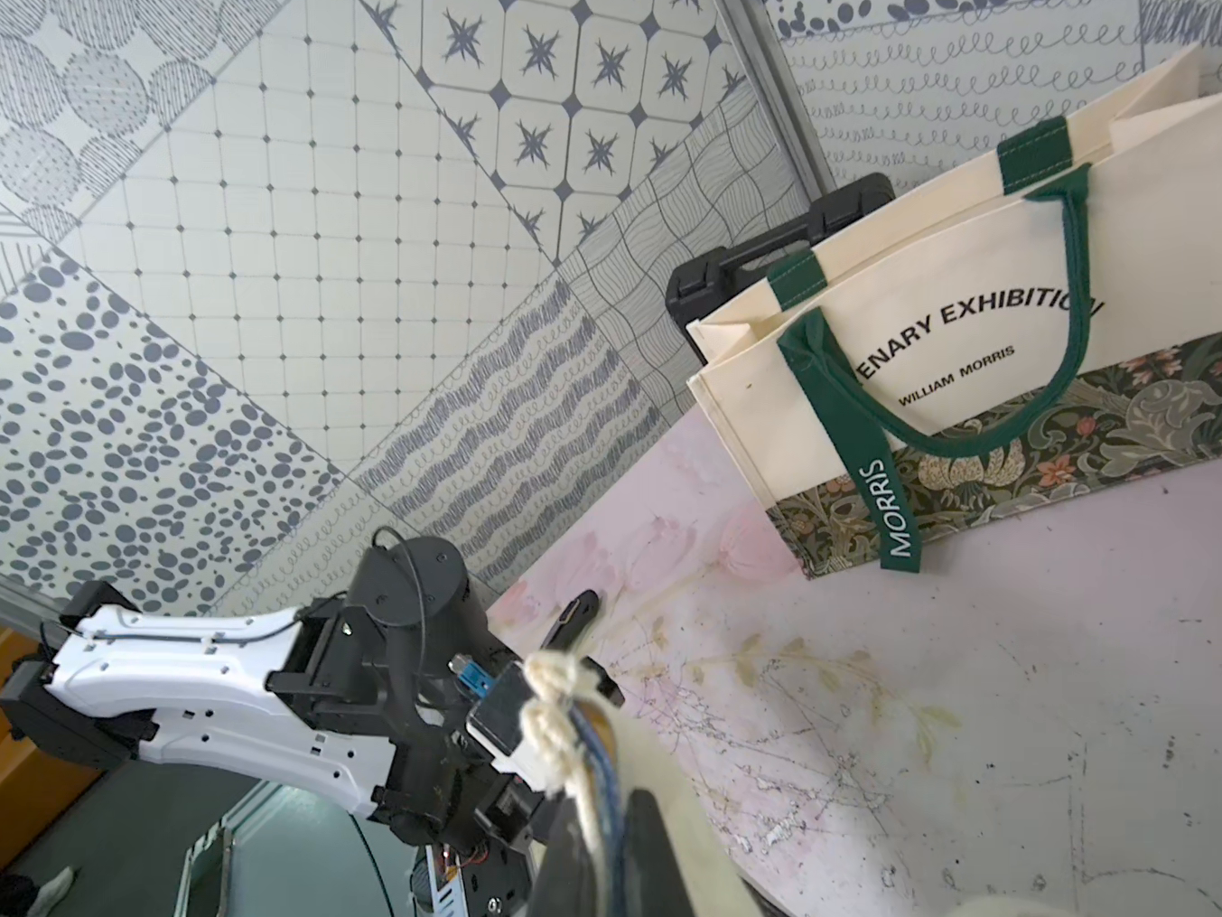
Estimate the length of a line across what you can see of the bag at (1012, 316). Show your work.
True size ≈ 25.9 cm
Edges: (943, 175), (1098, 488)
Apparent size = √((1098 − 943)² + (488 − 175)²) = 349 px
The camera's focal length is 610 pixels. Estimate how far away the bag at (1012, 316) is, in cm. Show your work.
Depth = focal length × true size / apparent size = 610 × 25.9 / 349 = 45.3 cm
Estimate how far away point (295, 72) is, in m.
0.569
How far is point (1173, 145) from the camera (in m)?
0.334
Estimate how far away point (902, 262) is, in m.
0.410
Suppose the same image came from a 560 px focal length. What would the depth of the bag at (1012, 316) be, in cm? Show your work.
Depth = focal length × true size / apparent size = 560 × 25.9 / 349 = 41.6 cm
